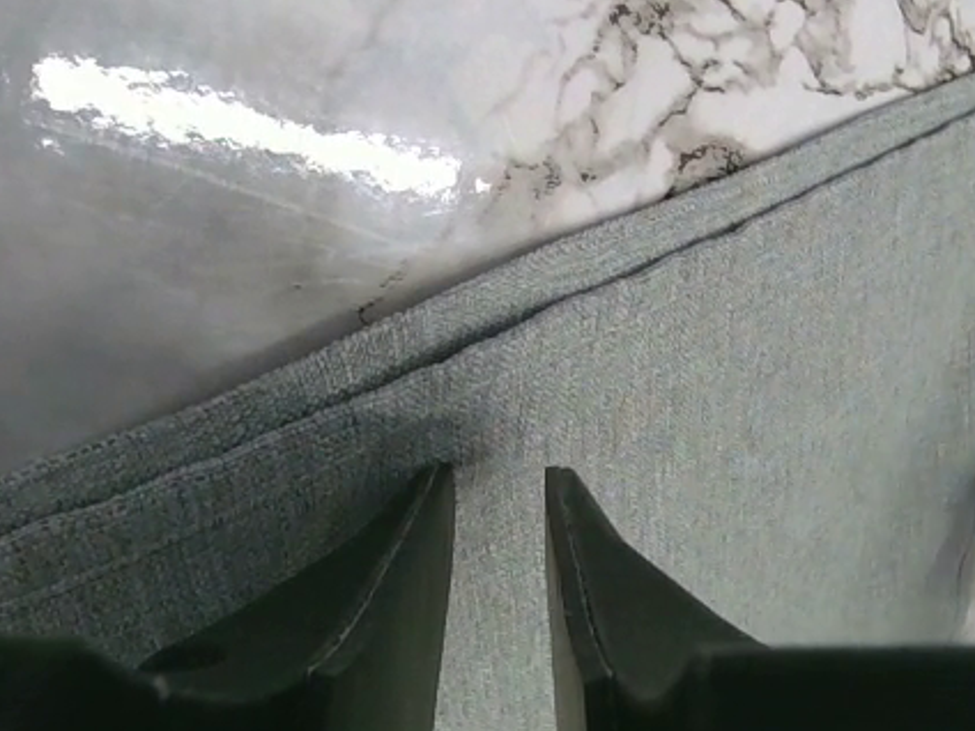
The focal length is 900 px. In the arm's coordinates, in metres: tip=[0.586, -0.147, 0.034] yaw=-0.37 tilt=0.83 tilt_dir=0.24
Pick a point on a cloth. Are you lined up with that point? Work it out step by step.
Cloth: at (769, 359)
Spot straight below the gripper: (463, 464)
Offset right in the picture ≈ 0.090 m
Offset up in the picture ≈ -0.007 m (as if seen from straight overhead; perspective puts the point's pixel above the landing spot)
Picture right, in the arm's axes = (cos(yaw), sin(yaw)) = (cos(-0.37), sin(-0.37)) = (0.932, -0.362)
Picture up, in the arm's axes = (-sin(yaw), cos(yaw)) = (0.362, 0.932)
Move = offset right × picture right + offset up × picture up = 0.090 × (0.932, -0.362) + (-0.007) × (0.362, 0.932) = (0.081, -0.039) m
Target = tip + move = (0.586, -0.147) + (0.081, -0.039) = (0.667, -0.186) m
Length of the move = √(0.081² + (-0.039)²) = 0.090 m
Lined up (within 0.02 m)? 0.090 ≥ 0.02, so no
